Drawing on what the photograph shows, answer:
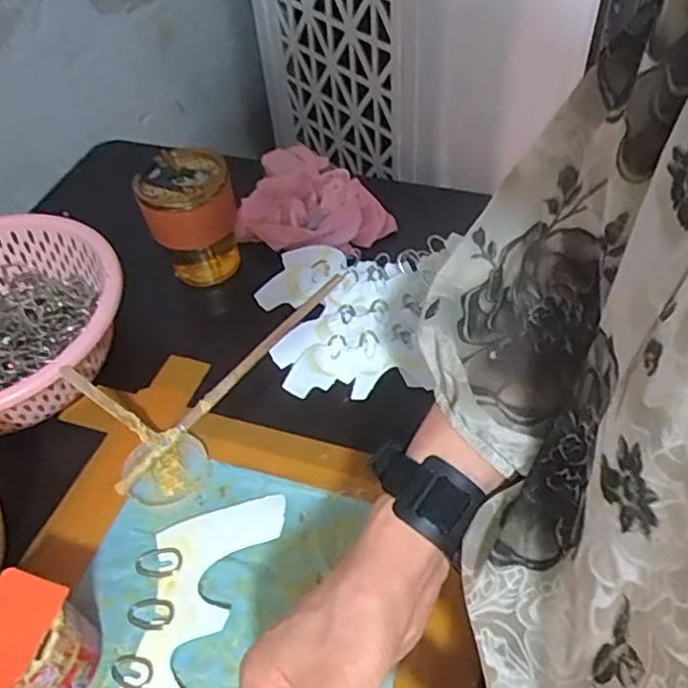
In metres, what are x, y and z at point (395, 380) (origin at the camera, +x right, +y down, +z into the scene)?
(0.044, 0.032, 0.545)

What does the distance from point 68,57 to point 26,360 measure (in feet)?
1.212

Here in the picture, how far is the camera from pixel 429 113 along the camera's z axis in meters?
0.768

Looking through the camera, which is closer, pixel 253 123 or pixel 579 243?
pixel 579 243

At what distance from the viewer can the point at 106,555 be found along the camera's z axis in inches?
18.48

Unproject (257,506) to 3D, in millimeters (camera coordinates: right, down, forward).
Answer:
(-65, 123, 484)

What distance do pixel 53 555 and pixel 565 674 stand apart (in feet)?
1.238

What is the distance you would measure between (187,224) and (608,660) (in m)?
0.460

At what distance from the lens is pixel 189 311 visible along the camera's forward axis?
2.006 ft

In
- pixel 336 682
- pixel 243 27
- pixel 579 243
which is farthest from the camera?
pixel 243 27

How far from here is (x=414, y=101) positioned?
0.780 metres

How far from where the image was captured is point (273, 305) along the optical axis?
581mm

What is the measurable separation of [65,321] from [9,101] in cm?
25.6

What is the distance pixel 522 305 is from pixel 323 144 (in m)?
0.766

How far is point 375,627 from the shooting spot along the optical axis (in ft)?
0.952

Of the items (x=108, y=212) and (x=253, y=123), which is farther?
(x=253, y=123)

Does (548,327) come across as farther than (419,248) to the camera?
No

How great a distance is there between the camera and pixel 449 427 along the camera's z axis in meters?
0.321

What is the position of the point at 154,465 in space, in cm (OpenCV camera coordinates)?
(-14.8, 9.5, 49.9)

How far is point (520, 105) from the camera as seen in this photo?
727 mm

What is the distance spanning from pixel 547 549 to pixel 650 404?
4.55 inches

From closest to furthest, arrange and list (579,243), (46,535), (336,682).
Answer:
(336,682)
(579,243)
(46,535)

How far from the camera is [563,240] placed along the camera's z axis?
1.045 feet
